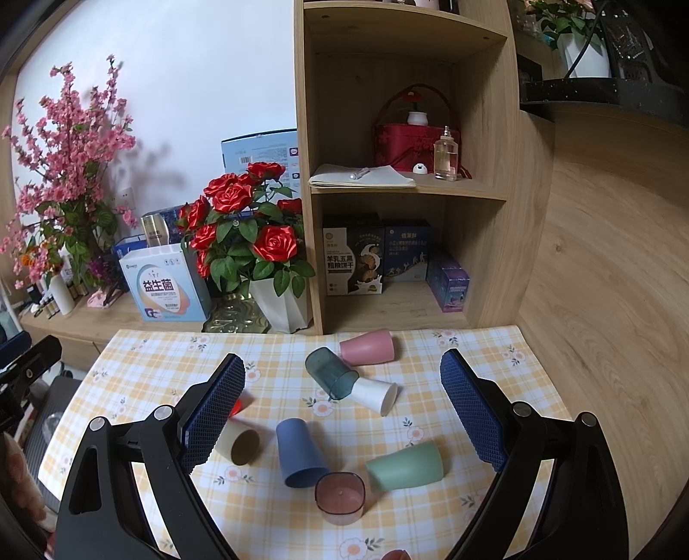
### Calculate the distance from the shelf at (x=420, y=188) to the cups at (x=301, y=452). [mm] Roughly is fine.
482 millimeters

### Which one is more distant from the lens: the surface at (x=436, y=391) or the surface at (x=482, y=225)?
the surface at (x=482, y=225)

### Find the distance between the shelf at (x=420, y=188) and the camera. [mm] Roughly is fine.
453 millimeters

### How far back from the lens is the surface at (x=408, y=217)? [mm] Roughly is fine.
845 millimeters

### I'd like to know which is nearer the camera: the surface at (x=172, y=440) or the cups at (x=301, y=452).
the surface at (x=172, y=440)

